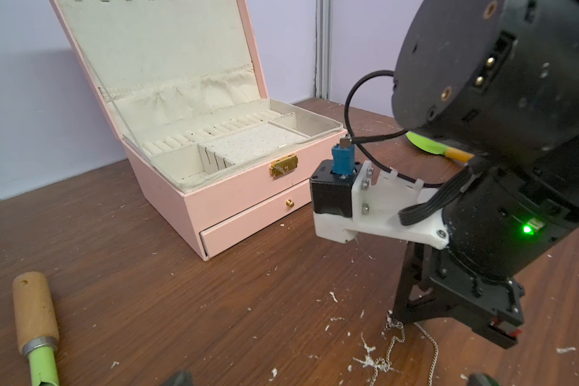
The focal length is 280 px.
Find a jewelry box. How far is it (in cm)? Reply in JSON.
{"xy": [236, 200], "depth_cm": 31.6}
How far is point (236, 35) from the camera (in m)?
0.448
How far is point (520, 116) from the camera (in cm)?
9.6
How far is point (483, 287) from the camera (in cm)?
17.1
